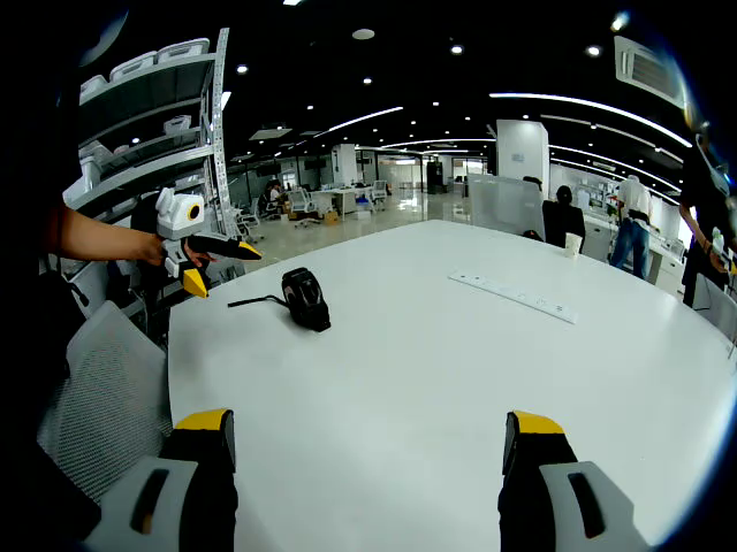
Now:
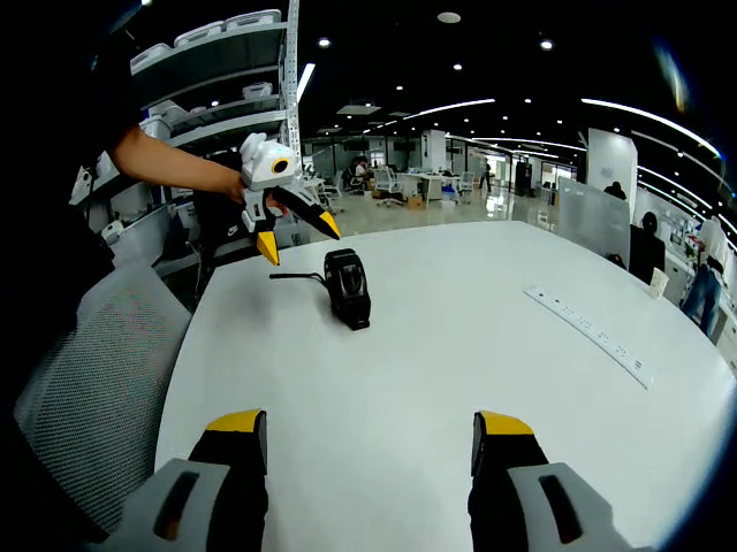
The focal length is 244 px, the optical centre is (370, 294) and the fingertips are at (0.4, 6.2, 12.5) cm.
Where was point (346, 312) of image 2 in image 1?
[309, 318]
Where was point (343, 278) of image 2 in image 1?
[304, 291]
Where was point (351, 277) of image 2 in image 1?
[310, 289]
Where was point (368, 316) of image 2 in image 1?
[328, 319]
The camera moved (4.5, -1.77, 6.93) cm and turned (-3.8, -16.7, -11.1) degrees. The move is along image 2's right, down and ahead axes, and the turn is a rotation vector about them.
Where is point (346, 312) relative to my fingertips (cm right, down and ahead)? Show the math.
Match in image 1: (309, 318)
Lens distortion: small
With the camera's turn undone = (309, 318) rotated by (3.8, 16.7, 11.1) degrees = (379, 296)
Parallax in x = 379 − 346 = 33 px
Pixels from centre = 379 − 370 = 9 px
Depth = (focal length × move right − pixels from centre × move ahead) / parallax = (244 × 4.5 − 9 × 6.93) / 33 = (1098 − 62.37) / 33 = 1035.63 / 33 = 31.4 cm
Right of the camera = (x − centre x) × depth / focal length = (346 − 370) × 31.4 / 244 = -3.1 cm
Down from the camera = (y − centre y) × depth / focal length = (312 − 294) × 31.4 / 244 = 2.3 cm
Offset = (right, down, depth) − fingertips = (-3.1, 2.3, 31.4) − (0.4, 6.2, 12.5) = (-3.5, -3.9, 18.9) cm
Would the fingertips close on that exact spot? no
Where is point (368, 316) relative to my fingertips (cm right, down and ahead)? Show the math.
Match in image 1: (328, 319)
Lens distortion: small
With the camera's turn undone = (328, 319) rotated by (3.8, 16.7, 11.1) degrees = (397, 301)
Parallax in x = 397 − 368 = 29 px
Pixels from centre = 397 − 370 = 27 px
Depth = (focal length × move right − pixels from centre × move ahead) / parallax = (244 × 4.5 − 27 × 6.93) / 29 = (1098 − 187.11) / 29 = 910.89 / 29 = 31.4 cm
Right of the camera = (x − centre x) × depth / focal length = (368 − 370) × 31.4 / 244 = -0.3 cm
Down from the camera = (y − centre y) × depth / focal length = (316 − 294) × 31.4 / 244 = 2.8 cm
Offset = (right, down, depth) − fingertips = (-0.3, 2.8, 31.4) − (0.4, 6.2, 12.5) = (-0.7, -3.4, 18.9) cm
Would the fingertips close on that exact spot? no
